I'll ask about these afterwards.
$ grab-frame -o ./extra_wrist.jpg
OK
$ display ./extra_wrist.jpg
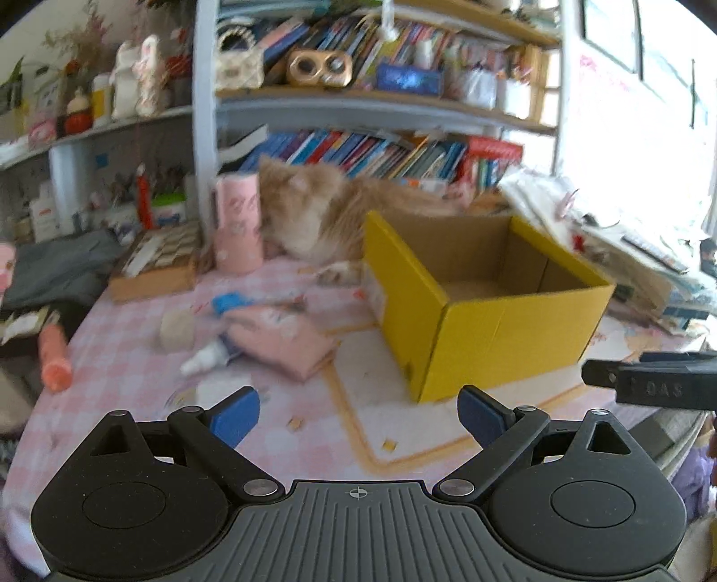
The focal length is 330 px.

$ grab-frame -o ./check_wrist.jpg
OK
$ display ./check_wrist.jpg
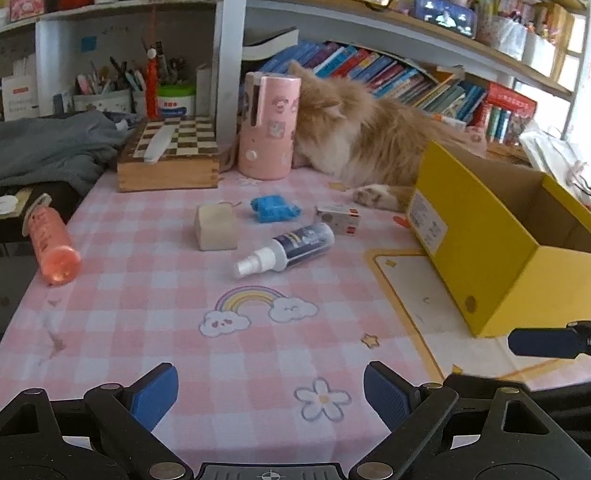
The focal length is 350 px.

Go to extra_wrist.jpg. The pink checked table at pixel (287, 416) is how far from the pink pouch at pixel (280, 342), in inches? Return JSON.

{"result_in": 3.2}

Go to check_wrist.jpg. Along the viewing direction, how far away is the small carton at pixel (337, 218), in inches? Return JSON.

{"result_in": 16.3}

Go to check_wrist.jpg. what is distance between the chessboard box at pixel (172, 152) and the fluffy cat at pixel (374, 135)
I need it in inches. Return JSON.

{"result_in": 12.9}

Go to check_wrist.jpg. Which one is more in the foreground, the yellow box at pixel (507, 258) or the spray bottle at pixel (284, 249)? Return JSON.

{"result": "yellow box"}

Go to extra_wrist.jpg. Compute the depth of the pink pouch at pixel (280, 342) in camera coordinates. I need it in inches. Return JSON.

{"result_in": 13.2}

